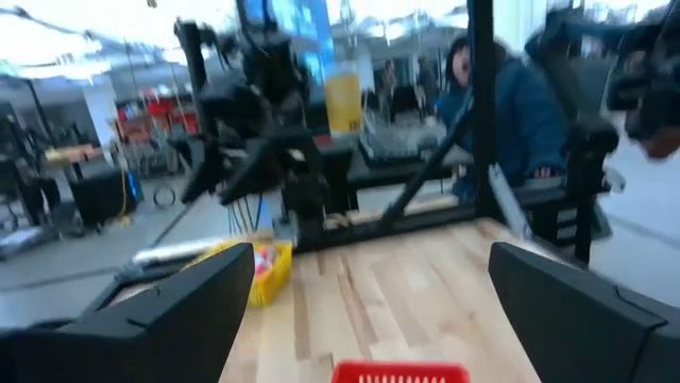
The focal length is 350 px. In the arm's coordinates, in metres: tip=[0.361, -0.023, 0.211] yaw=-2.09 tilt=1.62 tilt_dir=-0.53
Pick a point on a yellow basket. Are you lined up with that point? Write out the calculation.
Yellow basket: pixel (270, 282)
Spot straight below the gripper: below the picture
Gap right in the picture ≈ -0.153 m
Gap up in the picture ≈ 0.358 m
Picture right, in the arm's axes = (cos(yaw), sin(yaw)) = (cos(-2.09), sin(-2.09)) = (-0.496, -0.868)
Picture up, in the arm's axes = (-sin(yaw), cos(yaw)) = (0.868, -0.496)
Move = gap right × picture right + gap up × picture up = -0.153 × (-0.496, -0.868) + 0.358 × (0.868, -0.496) = (0.387, -0.045) m
Target = tip + move = (0.361, -0.023) + (0.387, -0.045) = (0.748, -0.068) m
Length of the move = √(0.387² + (-0.045)²) = 0.390 m
Lined up (within 0.02 m)? 0.390 ≥ 0.02, so no
